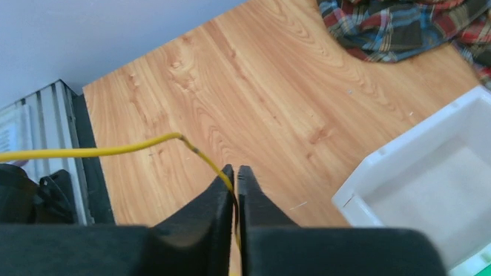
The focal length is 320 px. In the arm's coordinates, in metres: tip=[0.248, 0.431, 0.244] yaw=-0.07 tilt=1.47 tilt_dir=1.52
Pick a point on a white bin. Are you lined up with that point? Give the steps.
White bin: pixel (464, 182)
Going straight down, the gripper lands at: (288, 271)
Offset right in the picture ≈ 0.199 m
Offset up in the picture ≈ 0.082 m
Picture right, in the arm's axes = (cos(yaw), sin(yaw)) = (cos(-0.07), sin(-0.07)) = (0.998, -0.070)
Picture up, in the arm's axes = (-sin(yaw), cos(yaw)) = (0.070, 0.998)
Move = offset right · picture right + offset up · picture up = 0.199 · (0.998, -0.070) + 0.082 · (0.070, 0.998) = (0.204, 0.068) m
New position = tip + move = (0.248, 0.431) + (0.204, 0.068) = (0.452, 0.499) m
Length of the move = √(0.204² + 0.068²) = 0.215 m
Lined up (within 0.02 m)? 0.215 ≥ 0.02, so no
